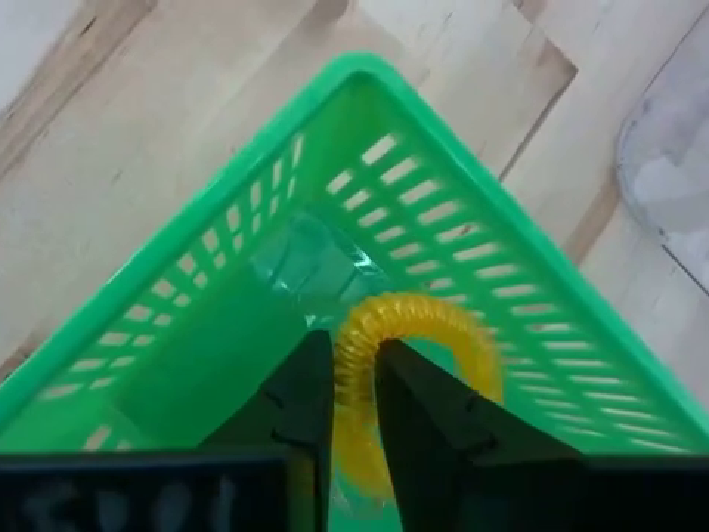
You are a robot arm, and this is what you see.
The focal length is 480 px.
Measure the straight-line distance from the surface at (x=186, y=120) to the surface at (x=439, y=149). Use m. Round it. Approximately 0.08m.
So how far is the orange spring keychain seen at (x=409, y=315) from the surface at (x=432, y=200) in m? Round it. Approximately 0.03m.
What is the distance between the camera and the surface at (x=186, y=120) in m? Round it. Approximately 0.14m.
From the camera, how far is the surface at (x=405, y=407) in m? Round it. Approximately 0.08m.
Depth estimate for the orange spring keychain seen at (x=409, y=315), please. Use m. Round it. Approximately 0.11m.
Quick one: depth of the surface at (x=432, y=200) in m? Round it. Approximately 0.12m.
